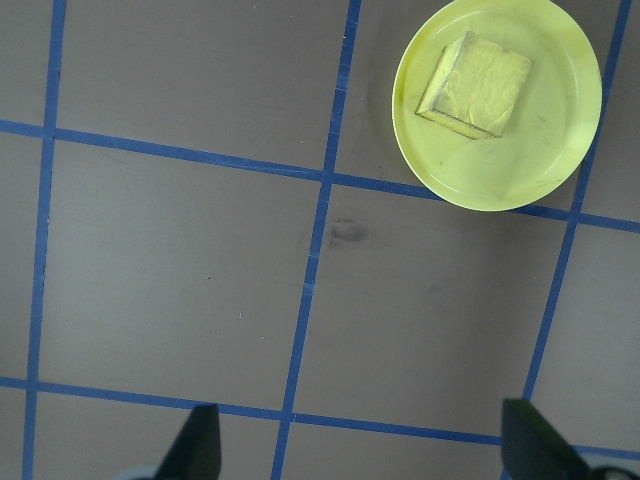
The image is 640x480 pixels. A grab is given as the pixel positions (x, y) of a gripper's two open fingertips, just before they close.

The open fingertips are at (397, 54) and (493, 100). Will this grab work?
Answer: No

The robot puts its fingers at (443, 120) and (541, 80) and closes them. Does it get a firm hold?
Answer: No

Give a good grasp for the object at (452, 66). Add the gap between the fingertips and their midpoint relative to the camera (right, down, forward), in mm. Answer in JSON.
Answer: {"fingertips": [[425, 61], [513, 115]], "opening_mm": 87, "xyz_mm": [120, -123, 378]}

